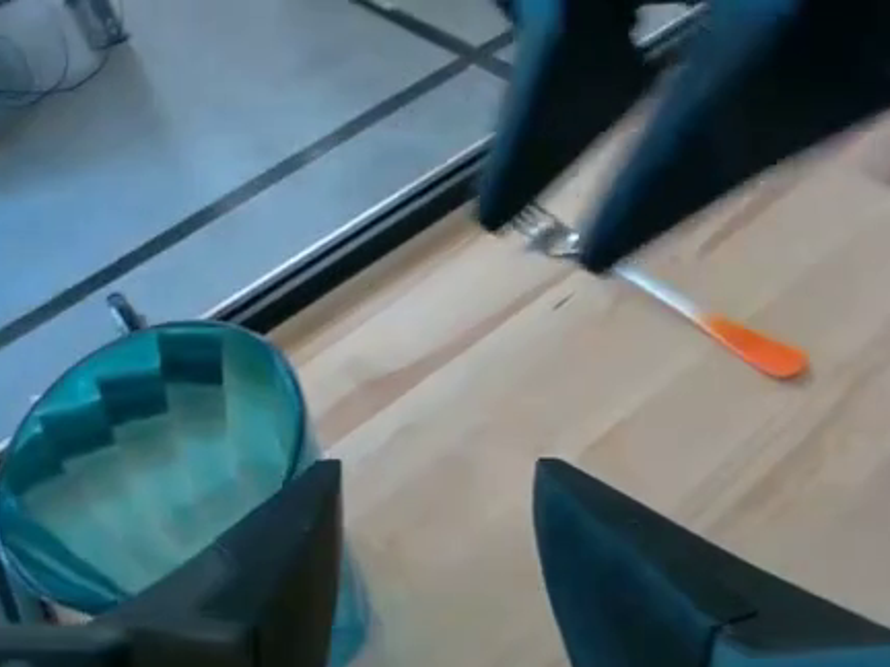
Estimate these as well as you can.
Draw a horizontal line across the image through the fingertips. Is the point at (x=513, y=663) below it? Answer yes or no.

Yes

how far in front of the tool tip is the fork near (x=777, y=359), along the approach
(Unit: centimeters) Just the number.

22.6

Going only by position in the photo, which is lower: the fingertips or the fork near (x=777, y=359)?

The fingertips

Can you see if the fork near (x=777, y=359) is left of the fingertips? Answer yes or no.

No

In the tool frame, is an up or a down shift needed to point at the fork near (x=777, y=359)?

down

